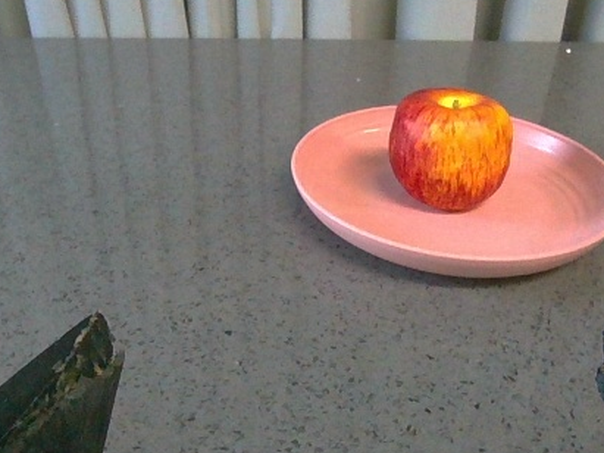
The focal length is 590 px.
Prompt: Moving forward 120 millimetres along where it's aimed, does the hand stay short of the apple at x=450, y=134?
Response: yep

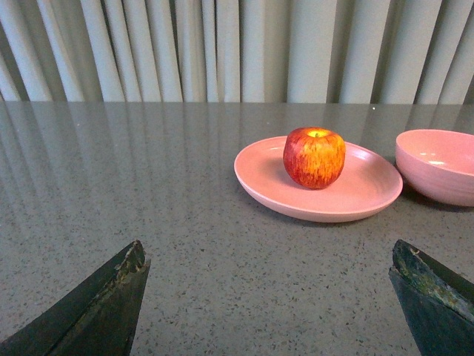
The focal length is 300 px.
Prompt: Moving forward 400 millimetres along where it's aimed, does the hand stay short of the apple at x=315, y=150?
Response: nope

